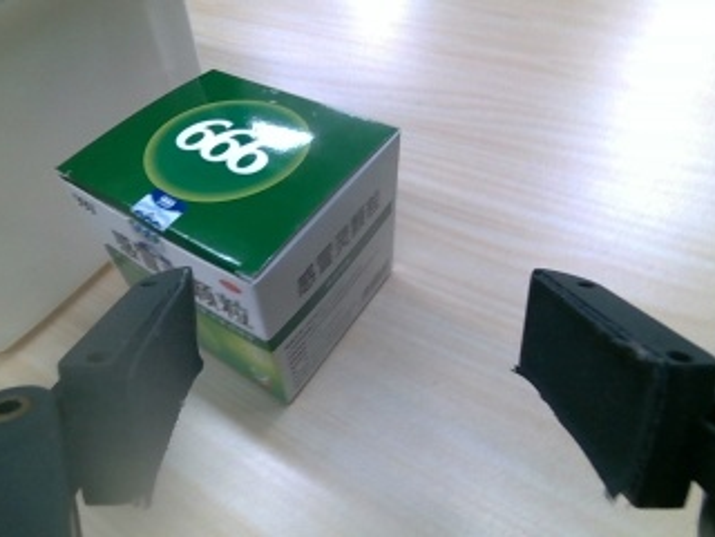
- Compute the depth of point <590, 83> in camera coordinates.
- 11.8 inches
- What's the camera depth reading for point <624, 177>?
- 9.8 inches
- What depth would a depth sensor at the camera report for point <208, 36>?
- 14.1 inches
